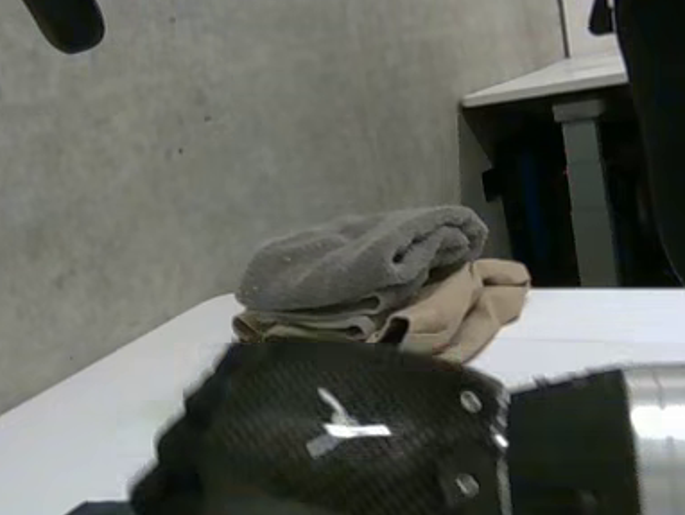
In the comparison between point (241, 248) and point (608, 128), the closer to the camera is point (241, 248).
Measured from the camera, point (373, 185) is 1.4 m away.
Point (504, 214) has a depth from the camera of 2.0 m.
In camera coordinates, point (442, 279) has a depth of 0.6 m.
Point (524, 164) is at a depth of 1.9 m.
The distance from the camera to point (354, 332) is 0.6 m.
